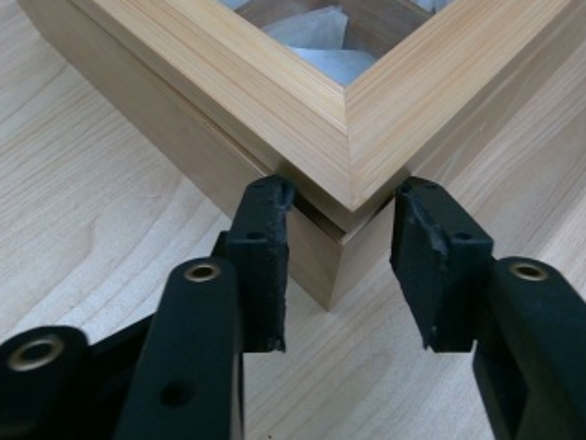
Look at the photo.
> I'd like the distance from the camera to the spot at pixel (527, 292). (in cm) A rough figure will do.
6 centimeters.
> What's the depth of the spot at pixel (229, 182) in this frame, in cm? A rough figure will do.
14 centimeters.
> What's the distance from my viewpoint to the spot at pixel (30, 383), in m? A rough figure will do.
0.05 meters.
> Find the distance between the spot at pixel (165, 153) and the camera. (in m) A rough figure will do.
0.19 meters.
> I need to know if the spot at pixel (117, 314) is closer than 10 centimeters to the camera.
No.
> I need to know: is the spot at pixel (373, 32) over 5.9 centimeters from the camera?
Yes.
